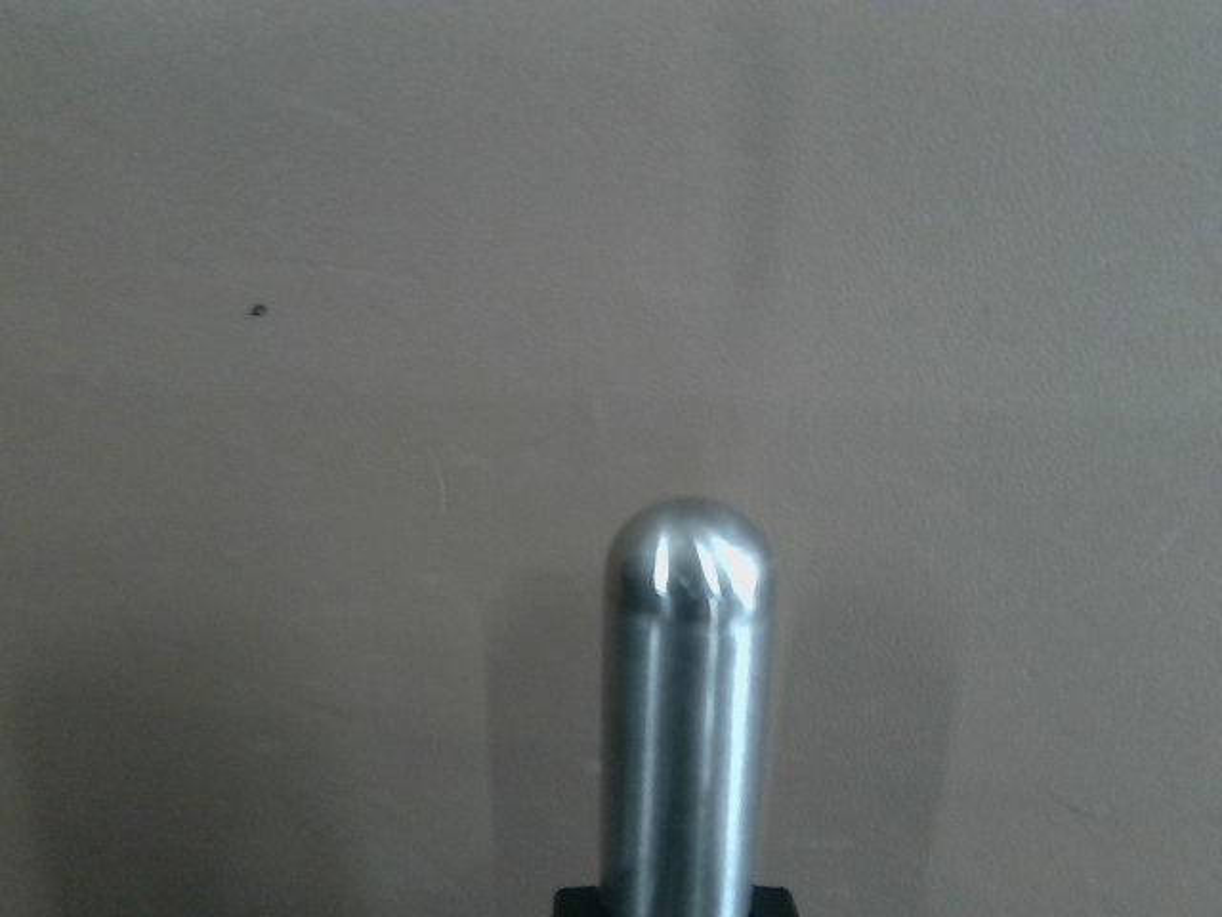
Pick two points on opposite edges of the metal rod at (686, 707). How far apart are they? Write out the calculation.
Real span ≈ 3.2 cm
Edge pixels: (605, 706), (764, 709)
Span in pixels = √((764 - 605)² + (709 - 706)²) = 159 px
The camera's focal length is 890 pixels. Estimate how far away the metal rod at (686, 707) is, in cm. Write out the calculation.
Depth = focal length · real span / span in pixels = 890 · 3.2 / 159 = 17.9 cm
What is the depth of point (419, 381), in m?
0.17
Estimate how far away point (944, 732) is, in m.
0.17
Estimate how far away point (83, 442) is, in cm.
18.6
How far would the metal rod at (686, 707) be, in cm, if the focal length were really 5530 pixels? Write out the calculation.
Depth = focal length · real span / span in pixels = 5530 · 3.2 / 159 = 111.3 cm
